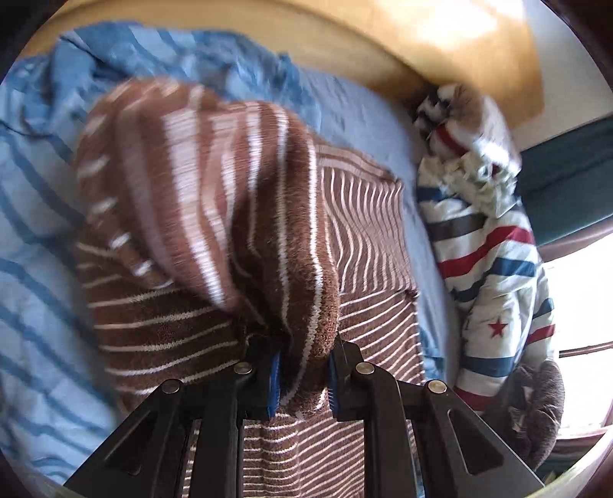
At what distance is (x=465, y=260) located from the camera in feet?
1.189

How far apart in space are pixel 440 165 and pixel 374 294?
1.112 ft

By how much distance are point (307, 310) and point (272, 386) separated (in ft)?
0.103

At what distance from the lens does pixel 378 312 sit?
0.849ft

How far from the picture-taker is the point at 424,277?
0.352 meters

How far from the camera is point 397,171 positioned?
0.360 m

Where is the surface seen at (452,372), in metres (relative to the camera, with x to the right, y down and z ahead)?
(0.305, 0.227, 0.369)

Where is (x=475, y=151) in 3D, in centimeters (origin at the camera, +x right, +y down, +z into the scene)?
(34.6, -21.8, 33.9)

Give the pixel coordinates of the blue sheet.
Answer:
(38, 268)

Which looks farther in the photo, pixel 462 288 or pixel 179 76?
pixel 462 288

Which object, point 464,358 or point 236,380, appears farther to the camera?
point 464,358

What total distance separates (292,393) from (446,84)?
618mm

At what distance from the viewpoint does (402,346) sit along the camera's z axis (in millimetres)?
277

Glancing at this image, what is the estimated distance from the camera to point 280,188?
94 millimetres

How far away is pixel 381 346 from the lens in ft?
0.835

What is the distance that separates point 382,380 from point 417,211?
374mm

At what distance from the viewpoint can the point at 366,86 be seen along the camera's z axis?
1.254ft

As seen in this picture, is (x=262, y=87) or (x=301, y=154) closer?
(x=301, y=154)
